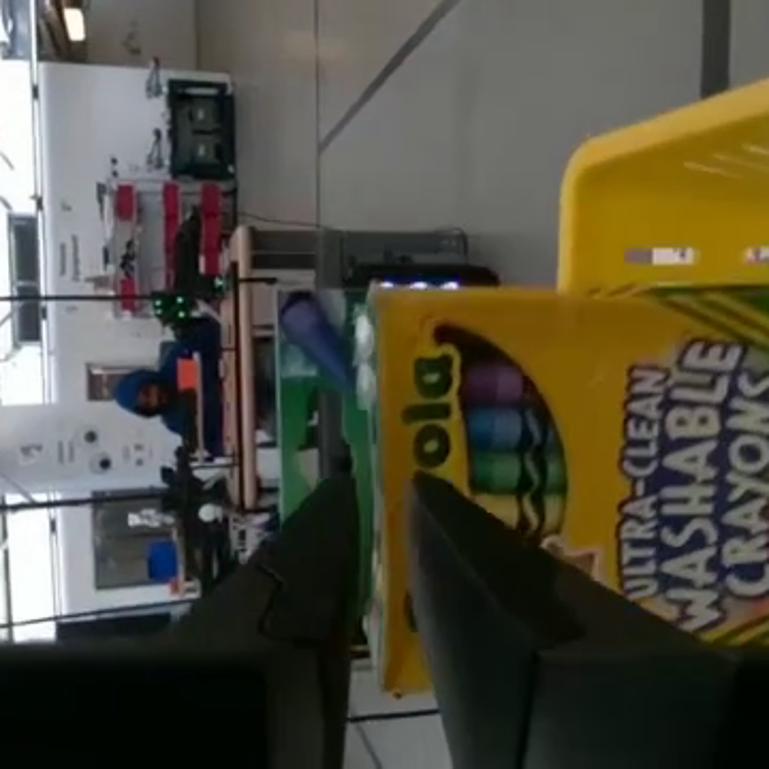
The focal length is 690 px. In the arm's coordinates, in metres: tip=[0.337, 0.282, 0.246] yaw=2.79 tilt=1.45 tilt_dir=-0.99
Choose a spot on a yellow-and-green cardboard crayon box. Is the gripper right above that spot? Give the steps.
Yellow-and-green cardboard crayon box: at (658, 471)
Spot straight below the gripper: (765, 515)
Error right in the picture ~ -0.004 m
Error up in the picture ~ 0.008 m
Picture right, in the arm's axes = (cos(yaw), sin(yaw)) = (cos(2.79), sin(2.79)) = (-0.939, 0.344)
Picture up, in the arm's axes = (-sin(yaw), cos(yaw)) = (-0.344, -0.939)
Move = error right * picture right + error up * picture up = -0.004 * (-0.939, 0.344) + 0.008 * (-0.344, -0.939) = (0.001, -0.009) m
New position = tip + move = (0.337, 0.282) + (0.001, -0.009) = (0.338, 0.273) m
Length of the move = sqrt(0.001**2 + (-0.009)**2) = 0.009 m
Lined up (within 0.02 m)? 0.009 < 0.02, so yes
